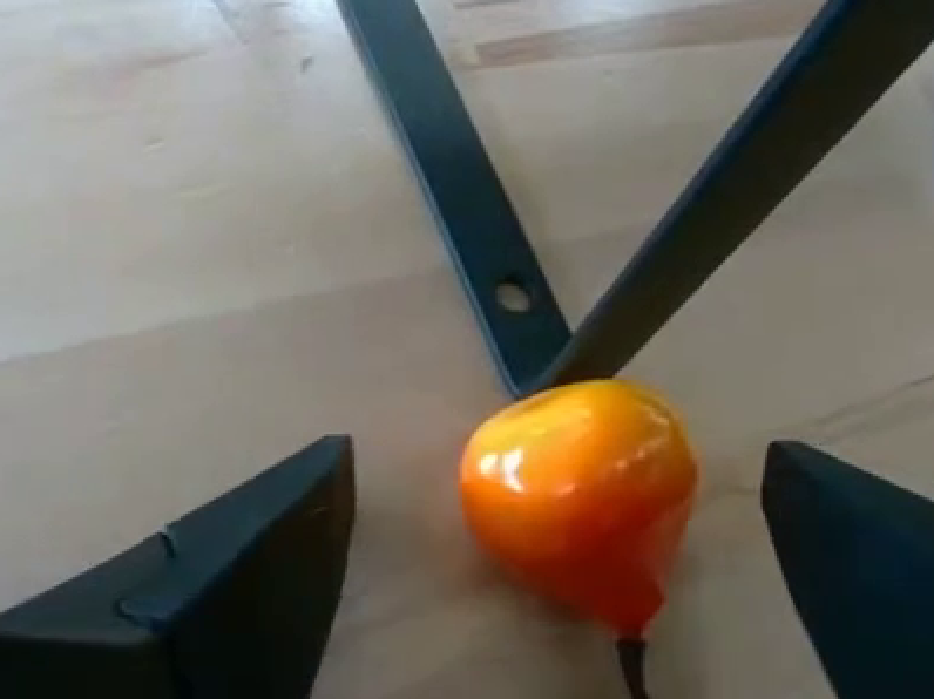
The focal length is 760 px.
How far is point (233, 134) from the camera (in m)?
0.135
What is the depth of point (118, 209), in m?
0.123
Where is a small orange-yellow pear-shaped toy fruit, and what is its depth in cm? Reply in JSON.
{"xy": [578, 463], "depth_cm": 9.4}
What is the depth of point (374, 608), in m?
0.105
